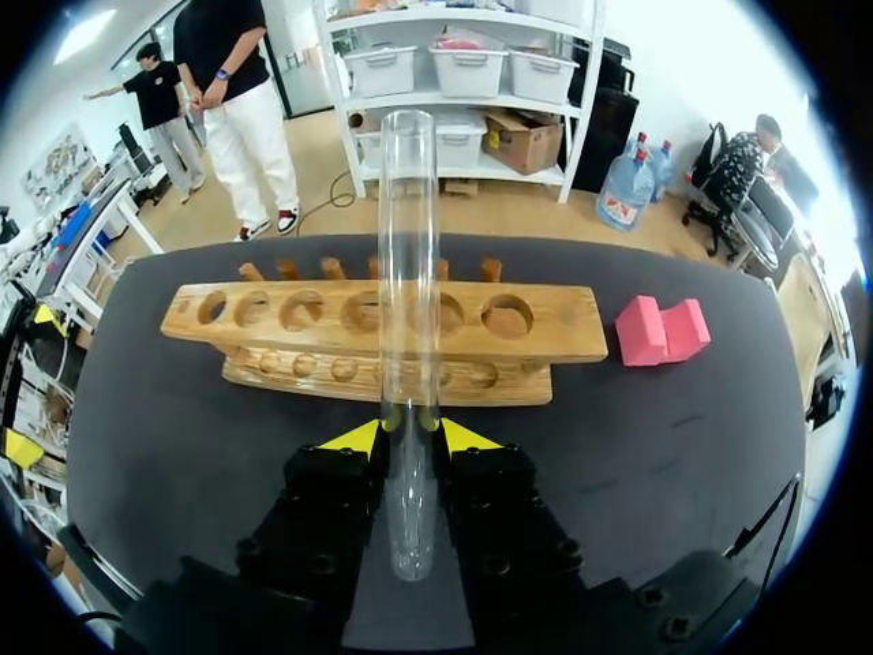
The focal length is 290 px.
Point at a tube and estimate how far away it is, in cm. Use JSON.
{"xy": [411, 184], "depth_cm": 9.4}
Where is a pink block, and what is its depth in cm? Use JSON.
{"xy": [641, 326], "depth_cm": 16.3}
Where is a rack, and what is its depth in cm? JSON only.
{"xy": [426, 96], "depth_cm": 96.7}
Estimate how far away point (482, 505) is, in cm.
6.2
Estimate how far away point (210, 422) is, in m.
0.178
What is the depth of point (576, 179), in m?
1.395
